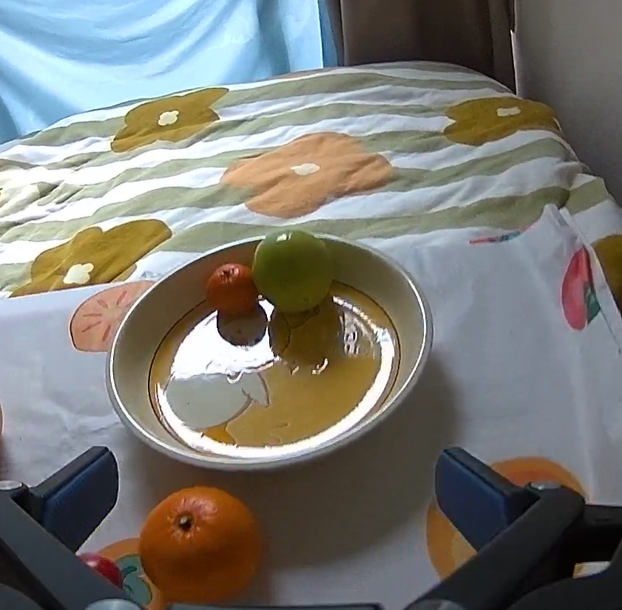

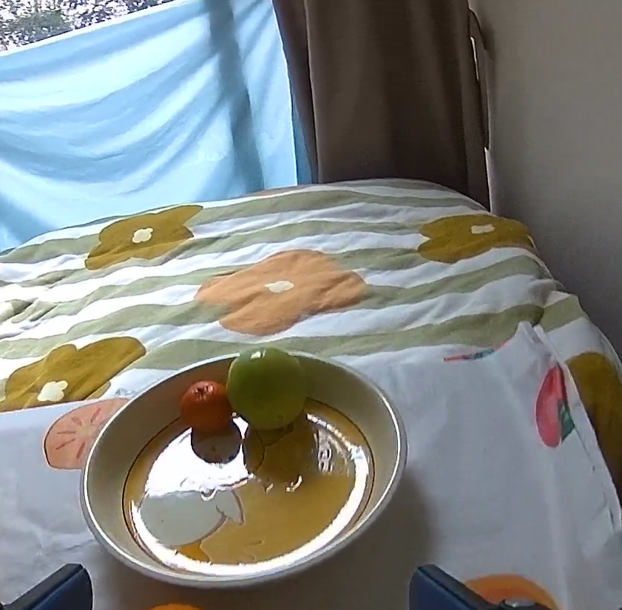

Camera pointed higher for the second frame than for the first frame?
yes

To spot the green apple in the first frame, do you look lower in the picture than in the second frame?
no

